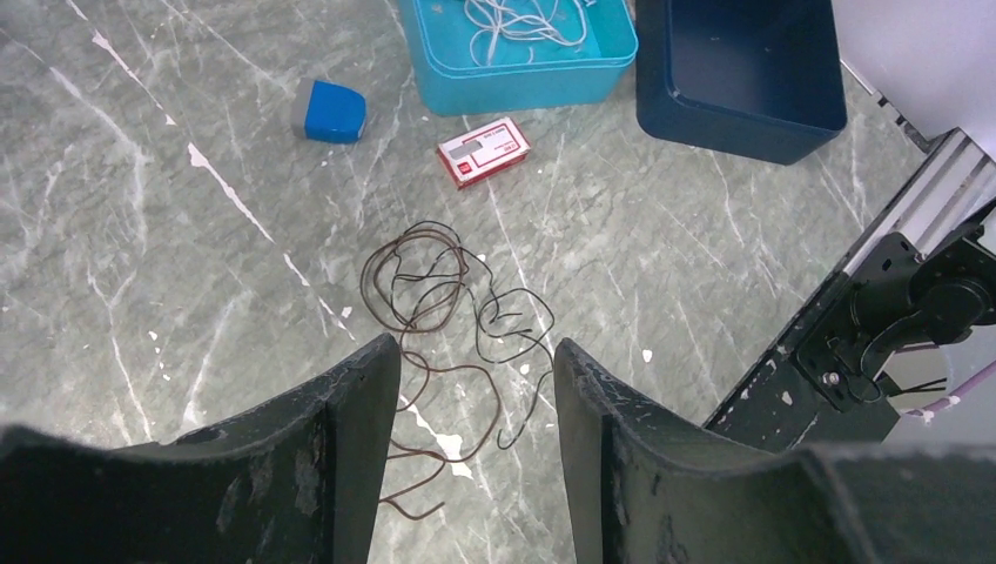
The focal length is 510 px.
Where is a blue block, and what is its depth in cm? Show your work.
Pixel: (330, 106)
Opposite edges: (293, 106), (365, 118)
Span in pixels = √((365 − 293)² + (118 − 106)²) = 73 px
True span ≈ 5.5 cm
Depth = focal length × true span ÷ span in pixels = 510 × 5.5 ÷ 73 = 38.4 cm
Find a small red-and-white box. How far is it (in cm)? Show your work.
Pixel: (478, 153)
Opposite edges: (474, 129), (494, 173)
Span in pixels = √((494 − 474)² + (173 − 129)²) = 48 px
True span ≈ 4.1 cm
Depth = focal length × true span ÷ span in pixels = 510 × 4.1 ÷ 48 = 43.6 cm
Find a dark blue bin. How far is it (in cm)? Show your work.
Pixel: (738, 58)
Opposite edges: (637, 82), (841, 82)
Span in pixels = 841 − 637 = 204 px
True span ≈ 19.4 cm
Depth = focal length × true span ÷ span in pixels = 510 × 19.4 ÷ 204 = 48.5 cm
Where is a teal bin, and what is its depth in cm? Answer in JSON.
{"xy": [540, 73], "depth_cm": 41.1}
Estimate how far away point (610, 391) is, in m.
0.10
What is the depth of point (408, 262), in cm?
39.7
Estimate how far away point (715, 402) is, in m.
0.42
